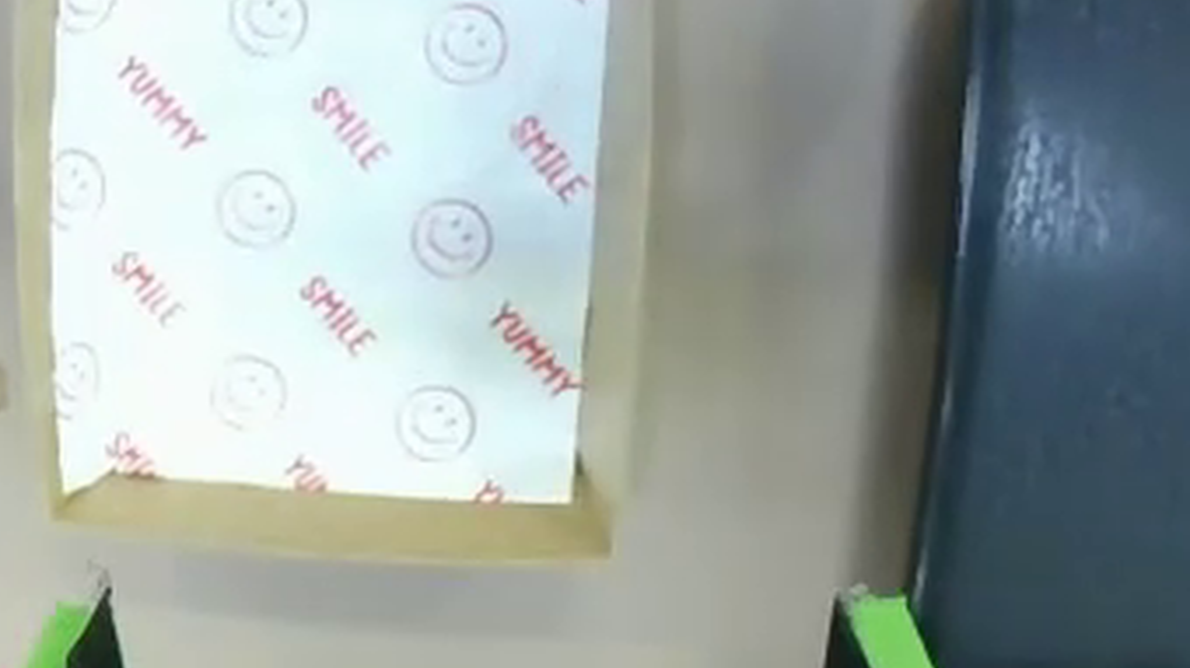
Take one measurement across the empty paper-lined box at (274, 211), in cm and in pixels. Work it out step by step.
Real size ~ 14.1 cm
Edges: (19, 211), (649, 211)
Size in pixels = 649 - 19 = 630 px
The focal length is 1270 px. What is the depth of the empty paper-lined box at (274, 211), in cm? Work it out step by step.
Distance = focal length * real size / size in pixels = 1270 * 14.1 / 630 = 28.4 cm
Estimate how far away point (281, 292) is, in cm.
29.2
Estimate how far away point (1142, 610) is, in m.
0.285
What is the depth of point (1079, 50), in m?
0.259
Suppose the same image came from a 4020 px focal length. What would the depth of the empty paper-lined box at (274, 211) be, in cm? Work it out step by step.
Distance = focal length * real size / size in pixels = 4020 * 14.1 / 630 = 90.0 cm
